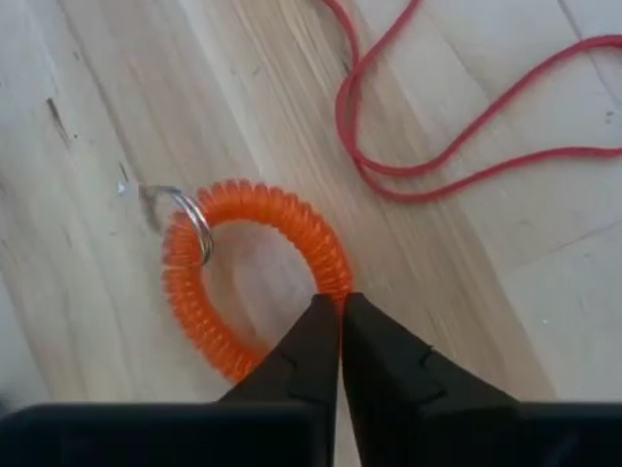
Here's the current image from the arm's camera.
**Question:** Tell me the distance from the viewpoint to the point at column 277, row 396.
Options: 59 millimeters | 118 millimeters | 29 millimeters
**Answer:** 59 millimeters

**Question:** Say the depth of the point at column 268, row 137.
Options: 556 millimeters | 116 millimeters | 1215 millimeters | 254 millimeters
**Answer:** 116 millimeters

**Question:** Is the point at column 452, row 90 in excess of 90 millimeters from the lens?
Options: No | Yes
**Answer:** Yes

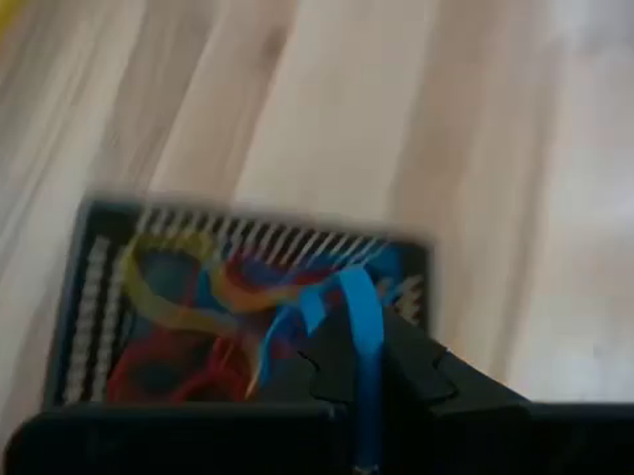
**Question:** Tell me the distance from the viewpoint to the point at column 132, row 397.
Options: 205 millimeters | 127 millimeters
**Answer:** 205 millimeters

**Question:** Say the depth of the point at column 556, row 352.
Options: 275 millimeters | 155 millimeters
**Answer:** 275 millimeters

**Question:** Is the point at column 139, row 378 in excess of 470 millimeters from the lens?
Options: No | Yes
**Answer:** No

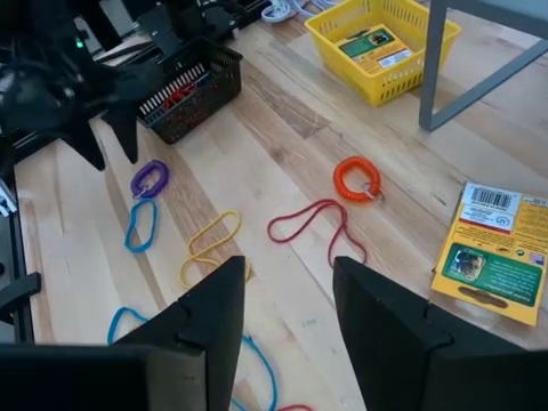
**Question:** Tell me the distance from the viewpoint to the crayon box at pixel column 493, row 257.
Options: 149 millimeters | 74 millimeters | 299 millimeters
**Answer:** 299 millimeters

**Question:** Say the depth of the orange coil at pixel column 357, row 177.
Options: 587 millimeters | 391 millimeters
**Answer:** 391 millimeters

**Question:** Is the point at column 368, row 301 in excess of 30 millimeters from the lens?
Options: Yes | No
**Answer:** Yes

